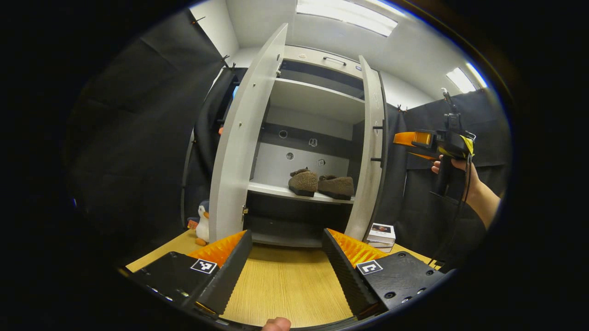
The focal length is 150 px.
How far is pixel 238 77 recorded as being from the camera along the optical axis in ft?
3.378

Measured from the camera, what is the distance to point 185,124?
2.508ft

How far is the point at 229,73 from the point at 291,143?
0.997 m

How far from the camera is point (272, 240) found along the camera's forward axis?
0.450m

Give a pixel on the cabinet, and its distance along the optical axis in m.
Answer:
(317,99), 0.619 m

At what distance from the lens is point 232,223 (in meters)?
0.310

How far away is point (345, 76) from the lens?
568 mm

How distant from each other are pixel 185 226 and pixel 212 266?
123.9 cm

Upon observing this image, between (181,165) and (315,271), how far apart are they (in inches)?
40.68

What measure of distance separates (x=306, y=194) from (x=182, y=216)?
1.071m

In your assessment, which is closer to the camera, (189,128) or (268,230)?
(268,230)

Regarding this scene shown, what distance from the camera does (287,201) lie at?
75.0 cm

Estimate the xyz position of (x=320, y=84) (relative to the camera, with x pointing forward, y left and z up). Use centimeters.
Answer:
(69.6, -15.3, 53.1)

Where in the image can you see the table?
[285, 284]

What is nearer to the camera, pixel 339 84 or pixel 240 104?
pixel 240 104

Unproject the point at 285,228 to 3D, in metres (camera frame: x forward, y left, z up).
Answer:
(0.579, 0.033, -0.296)

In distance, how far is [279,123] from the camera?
78.6cm

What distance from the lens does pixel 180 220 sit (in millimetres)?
807

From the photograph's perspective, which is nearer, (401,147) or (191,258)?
(191,258)
